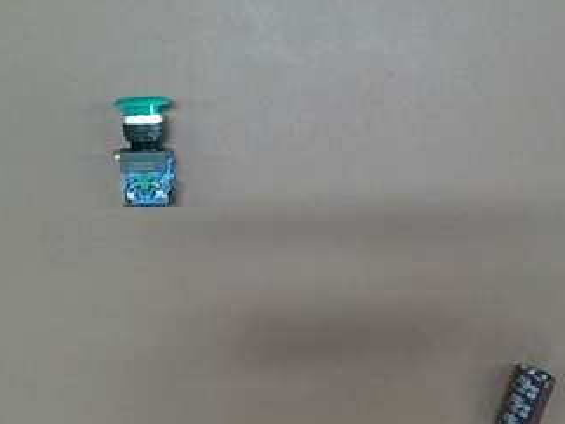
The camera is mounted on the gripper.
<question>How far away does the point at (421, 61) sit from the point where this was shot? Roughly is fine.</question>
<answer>20 inches or so.</answer>
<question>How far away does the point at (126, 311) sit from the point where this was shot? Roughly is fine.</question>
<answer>21 inches or so.</answer>
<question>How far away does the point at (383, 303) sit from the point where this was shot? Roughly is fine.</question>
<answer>21 inches or so.</answer>
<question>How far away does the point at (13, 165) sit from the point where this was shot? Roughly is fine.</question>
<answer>21 inches or so.</answer>
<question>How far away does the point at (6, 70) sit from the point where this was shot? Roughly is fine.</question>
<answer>20 inches or so.</answer>
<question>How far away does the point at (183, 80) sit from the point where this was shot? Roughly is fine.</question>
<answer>20 inches or so.</answer>
